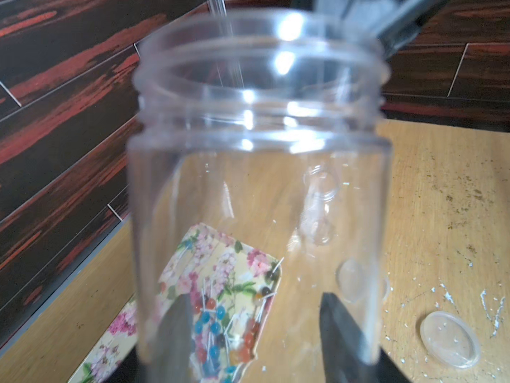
Q: Measure the gap from the fingertips to the lid near <449, 340>. [inches]
A: 13.5 in
Q: Which ways, and how much each, should the gripper shift so its fingertips land on the flowered tray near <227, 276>? [inches]
A: Left 0.3 in / up 1.4 in / back 0.6 in
